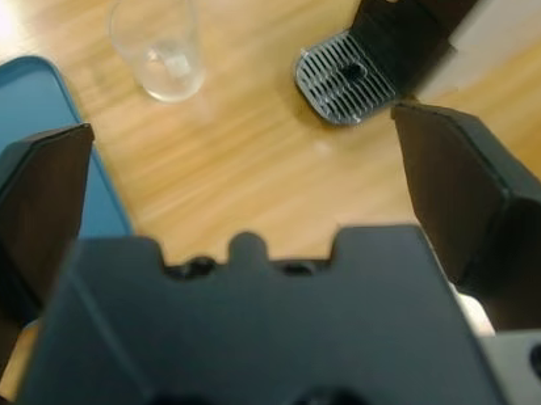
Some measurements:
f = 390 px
[INFO] the grate est. width: 0.072 metres
[INFO] the cup @ <152, 22>–the grate @ <342, 83> distance: 0.197 metres
